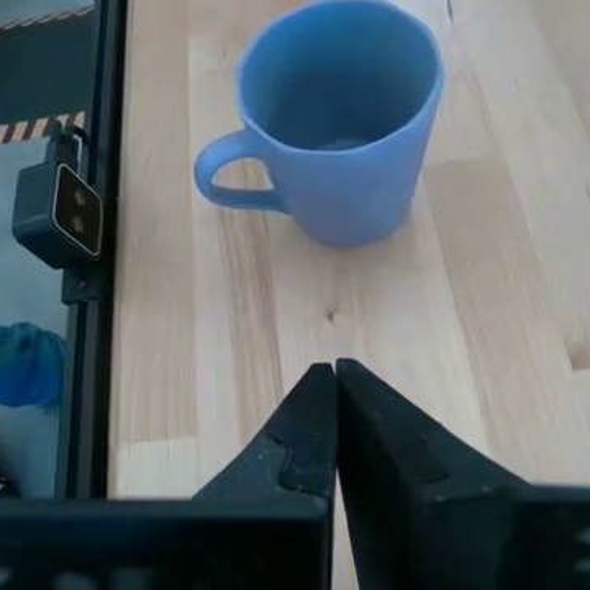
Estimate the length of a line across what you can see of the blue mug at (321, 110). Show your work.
True size ≈ 8.7 cm
Opposite edges: (238, 79), (424, 148)
Apparent size = sqrt((424 - 238)^2 + (148 - 79)^2) = 198 px
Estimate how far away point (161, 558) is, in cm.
3.5
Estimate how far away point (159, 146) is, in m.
0.36
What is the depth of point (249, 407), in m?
0.27
